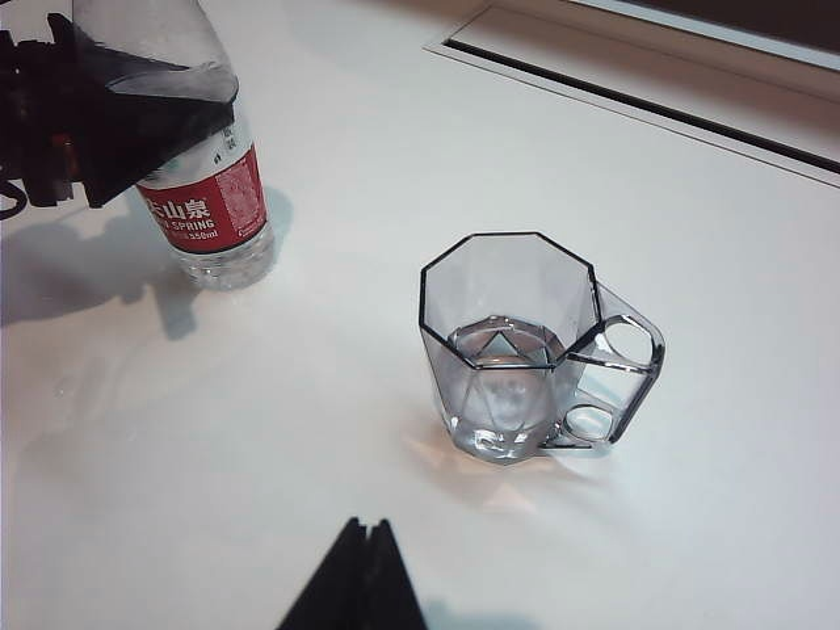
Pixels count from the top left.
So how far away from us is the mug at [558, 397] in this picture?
0.28 m

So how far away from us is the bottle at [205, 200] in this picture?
0.34 m

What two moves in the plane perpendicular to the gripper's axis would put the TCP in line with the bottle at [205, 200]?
0.12 m to the left, 0.04 m down

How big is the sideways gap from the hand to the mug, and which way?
0.07 m to the right

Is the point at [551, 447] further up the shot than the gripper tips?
yes

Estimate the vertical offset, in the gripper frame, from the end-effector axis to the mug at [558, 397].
0.10 m down

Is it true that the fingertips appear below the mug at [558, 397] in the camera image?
yes

